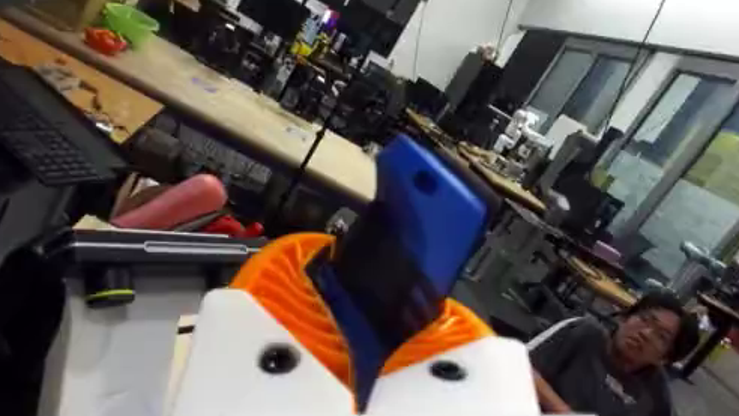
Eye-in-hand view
Say which is nearer to the lens: the spot at pixel [712, 410] or the spot at pixel [114, 179]. spot at pixel [114, 179]
What distance is there between the spot at pixel [503, 153] and the spot at pixel [114, 179] (metres)? 4.51
depth of the spot at pixel [580, 262]
Measure in metres. 4.06
Which one is farther, camera-wise: the spot at pixel [95, 355] or the spot at pixel [503, 153]? spot at pixel [503, 153]
